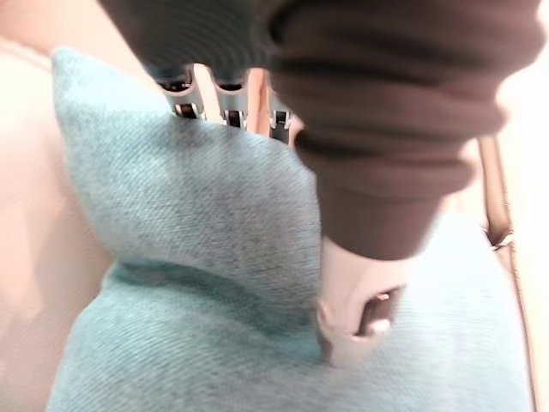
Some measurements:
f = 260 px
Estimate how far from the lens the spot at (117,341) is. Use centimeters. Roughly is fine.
10
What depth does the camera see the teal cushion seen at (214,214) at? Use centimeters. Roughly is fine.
11
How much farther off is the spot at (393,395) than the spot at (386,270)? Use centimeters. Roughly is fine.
4
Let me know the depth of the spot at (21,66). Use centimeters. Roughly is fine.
12
